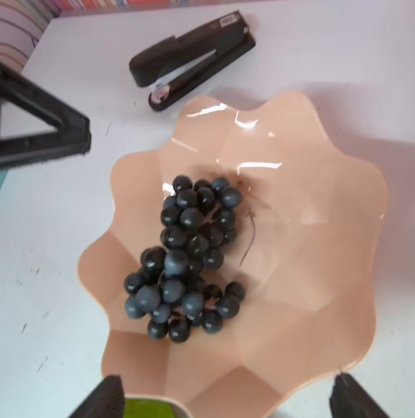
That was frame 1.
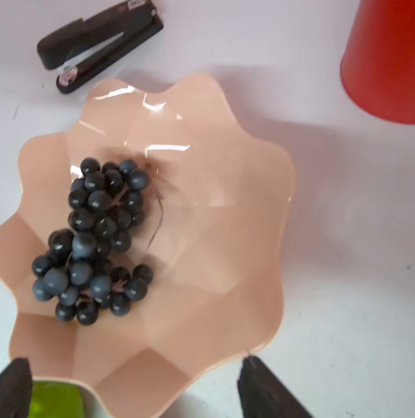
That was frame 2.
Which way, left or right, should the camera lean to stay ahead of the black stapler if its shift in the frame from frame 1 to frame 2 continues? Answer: left
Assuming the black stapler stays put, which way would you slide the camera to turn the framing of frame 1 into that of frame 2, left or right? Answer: right
